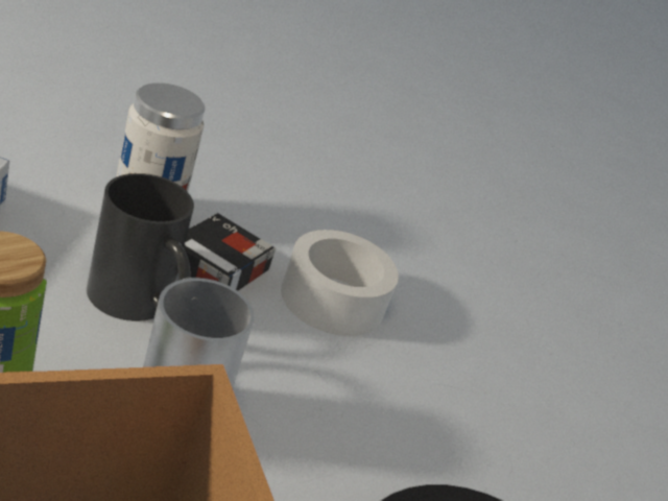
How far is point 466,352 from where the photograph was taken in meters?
0.94

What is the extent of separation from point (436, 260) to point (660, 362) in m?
0.26

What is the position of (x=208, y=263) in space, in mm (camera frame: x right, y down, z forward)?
(-116, 12, 883)

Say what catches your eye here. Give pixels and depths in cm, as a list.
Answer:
- box (227, 253): 90.5 cm
- mug (139, 245): 78.7 cm

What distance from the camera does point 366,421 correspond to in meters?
0.81

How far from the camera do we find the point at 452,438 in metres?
0.83

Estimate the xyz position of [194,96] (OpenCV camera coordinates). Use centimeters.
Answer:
(-13.3, -14.7, 91.3)

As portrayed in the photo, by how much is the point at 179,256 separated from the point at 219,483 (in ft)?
0.91

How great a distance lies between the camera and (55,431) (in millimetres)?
541

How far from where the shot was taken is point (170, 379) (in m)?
0.55

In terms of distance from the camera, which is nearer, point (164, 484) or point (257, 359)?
point (164, 484)

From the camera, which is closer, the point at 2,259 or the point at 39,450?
the point at 39,450

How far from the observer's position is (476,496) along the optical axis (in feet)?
2.46

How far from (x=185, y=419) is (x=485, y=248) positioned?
2.000 ft

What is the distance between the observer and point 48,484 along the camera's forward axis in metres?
0.57

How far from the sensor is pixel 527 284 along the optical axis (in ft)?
3.52

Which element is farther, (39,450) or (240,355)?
(240,355)

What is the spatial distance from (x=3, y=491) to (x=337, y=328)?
0.40 metres
